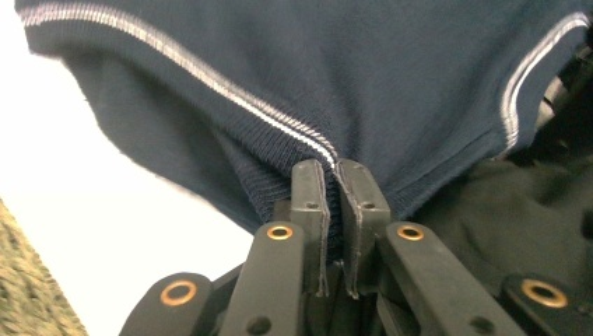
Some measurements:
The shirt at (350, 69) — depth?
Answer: about 16.1 centimeters
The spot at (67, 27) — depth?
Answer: about 14.0 centimeters
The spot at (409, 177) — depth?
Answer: about 15.0 centimeters
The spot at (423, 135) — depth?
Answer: about 16.4 centimeters
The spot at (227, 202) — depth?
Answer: about 15.6 centimeters
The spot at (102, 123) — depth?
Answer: about 16.2 centimeters
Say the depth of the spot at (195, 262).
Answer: about 15.2 centimeters
